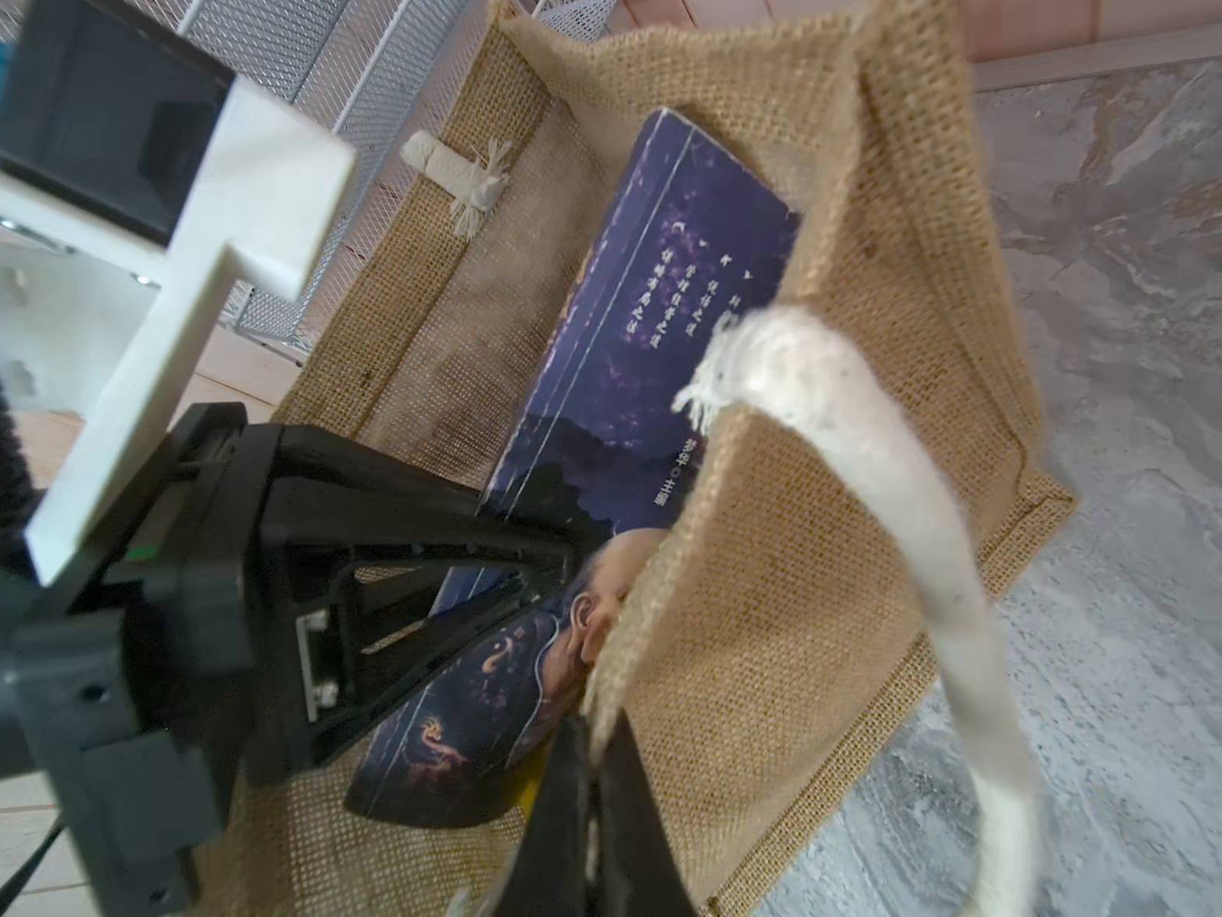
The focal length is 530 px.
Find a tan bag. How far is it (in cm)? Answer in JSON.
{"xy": [869, 150], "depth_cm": 7.9}
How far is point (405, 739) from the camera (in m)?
0.149
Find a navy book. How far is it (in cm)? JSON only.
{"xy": [597, 471], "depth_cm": 14.8}
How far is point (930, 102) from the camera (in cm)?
7.3
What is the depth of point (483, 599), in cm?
14.4
